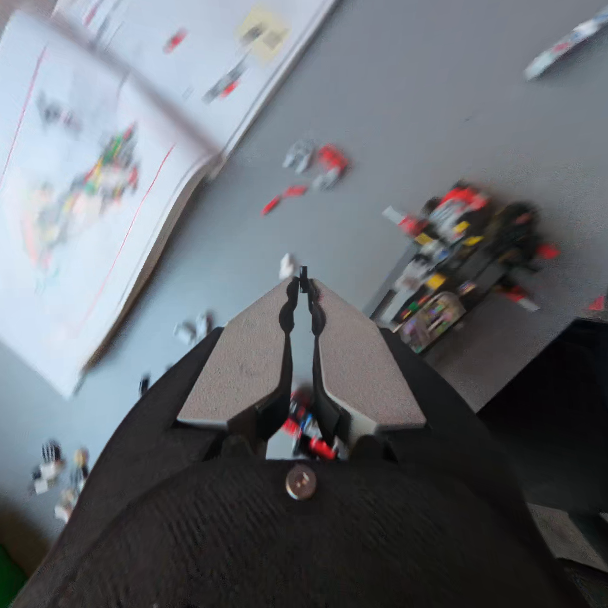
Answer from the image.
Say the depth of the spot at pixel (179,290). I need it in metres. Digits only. 0.236
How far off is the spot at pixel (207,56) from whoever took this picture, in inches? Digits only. 8.1
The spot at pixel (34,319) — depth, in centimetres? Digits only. 24.6
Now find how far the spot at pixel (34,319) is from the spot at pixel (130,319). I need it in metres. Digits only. 0.094
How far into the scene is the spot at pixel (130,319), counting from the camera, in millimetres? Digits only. 244
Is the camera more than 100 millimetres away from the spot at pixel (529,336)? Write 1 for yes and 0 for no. 1
